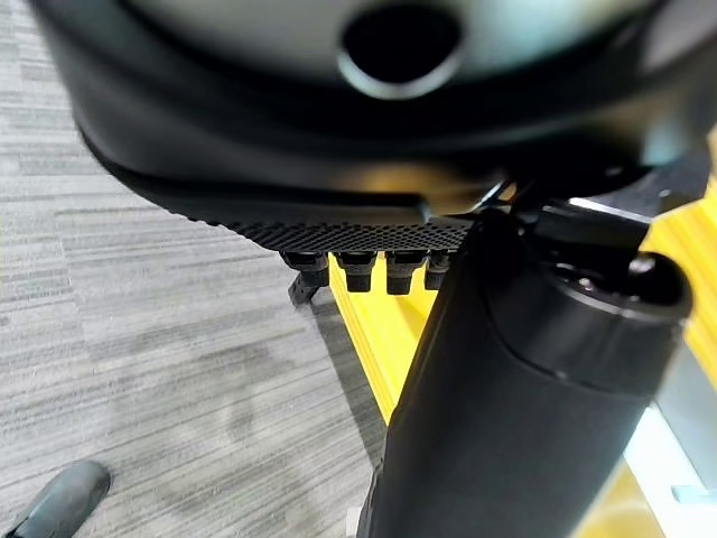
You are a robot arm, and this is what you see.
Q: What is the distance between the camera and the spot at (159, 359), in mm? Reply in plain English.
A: The depth of the spot at (159, 359) is 534 millimetres.
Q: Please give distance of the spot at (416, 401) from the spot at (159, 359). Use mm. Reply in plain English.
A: Straight-line distance, the spot at (416, 401) to the spot at (159, 359): 581 millimetres.
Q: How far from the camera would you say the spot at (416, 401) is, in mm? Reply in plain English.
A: In this image, the depth of the spot at (416, 401) is roughly 75 millimetres.
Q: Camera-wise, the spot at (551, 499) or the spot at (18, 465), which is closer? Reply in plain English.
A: Between the spot at (18, 465) and the spot at (551, 499), the nearer to the camera turns out to be the spot at (551, 499).
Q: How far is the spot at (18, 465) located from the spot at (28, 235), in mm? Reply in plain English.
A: The spot at (28, 235) lies at a distance from the spot at (18, 465) of about 328 millimetres.
